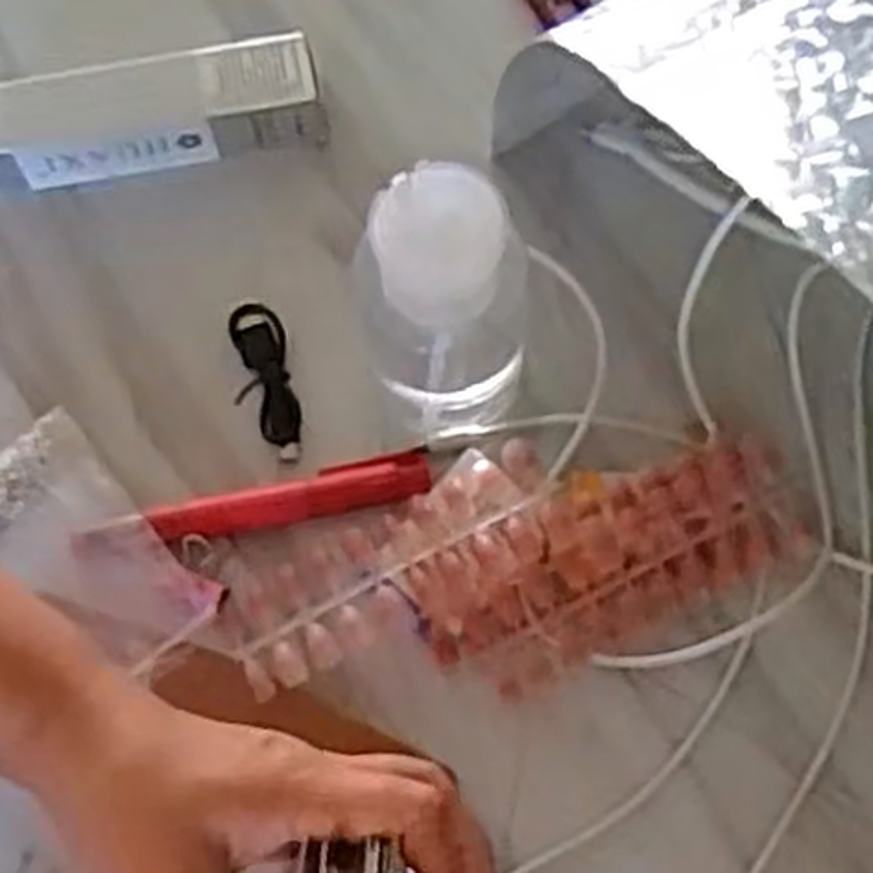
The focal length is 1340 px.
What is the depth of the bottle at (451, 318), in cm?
47.0
